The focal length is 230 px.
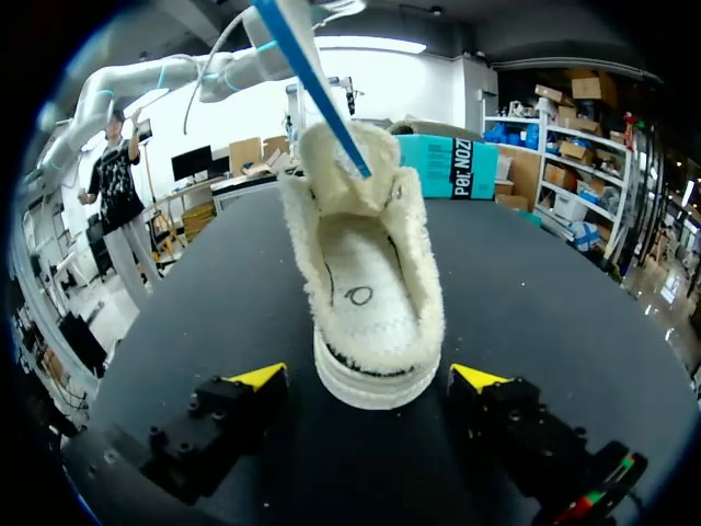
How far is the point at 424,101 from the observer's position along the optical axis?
2731 millimetres

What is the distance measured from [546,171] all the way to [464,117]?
169.9 cm

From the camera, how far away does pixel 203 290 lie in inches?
8.36

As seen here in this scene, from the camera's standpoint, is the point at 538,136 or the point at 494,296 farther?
the point at 538,136

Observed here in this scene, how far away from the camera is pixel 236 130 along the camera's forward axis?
2.28m

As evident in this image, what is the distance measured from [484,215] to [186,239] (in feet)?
10.01

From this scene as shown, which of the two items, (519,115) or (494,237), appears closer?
(494,237)

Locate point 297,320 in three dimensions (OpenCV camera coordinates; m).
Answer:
(-0.054, 0.032, 0.176)

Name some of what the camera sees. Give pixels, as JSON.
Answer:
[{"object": "shoe", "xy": [371, 289]}, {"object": "insole", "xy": [312, 82]}]

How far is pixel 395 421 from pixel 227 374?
0.12 metres

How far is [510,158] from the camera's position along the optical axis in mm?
1667

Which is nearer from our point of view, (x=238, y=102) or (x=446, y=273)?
(x=446, y=273)

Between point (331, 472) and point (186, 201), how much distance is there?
3600mm

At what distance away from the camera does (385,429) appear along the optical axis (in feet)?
0.34

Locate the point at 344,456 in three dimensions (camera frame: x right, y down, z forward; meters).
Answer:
(-0.011, 0.090, 0.092)

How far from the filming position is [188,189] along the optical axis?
2.01 m

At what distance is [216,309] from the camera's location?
0.613 feet

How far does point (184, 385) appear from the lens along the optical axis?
0.379ft
